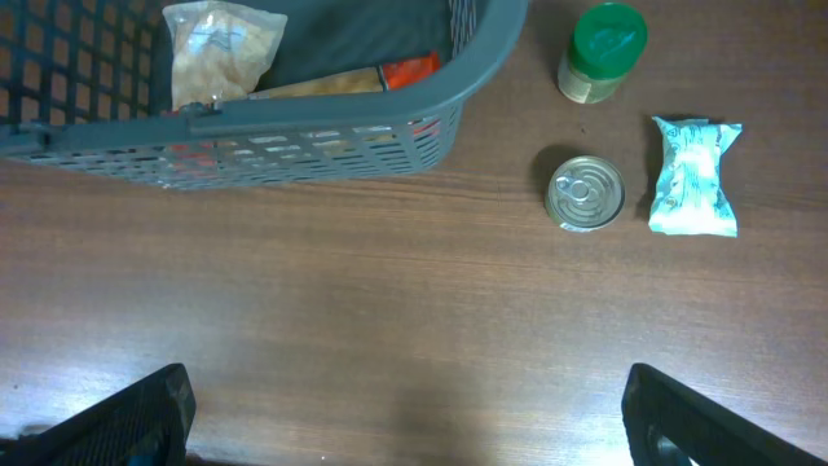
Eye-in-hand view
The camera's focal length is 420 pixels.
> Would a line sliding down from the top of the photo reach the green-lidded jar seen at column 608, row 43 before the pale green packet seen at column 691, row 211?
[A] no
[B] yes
[B] yes
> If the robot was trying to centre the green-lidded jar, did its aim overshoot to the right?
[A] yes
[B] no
[B] no
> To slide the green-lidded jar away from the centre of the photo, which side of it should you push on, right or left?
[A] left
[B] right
[A] left
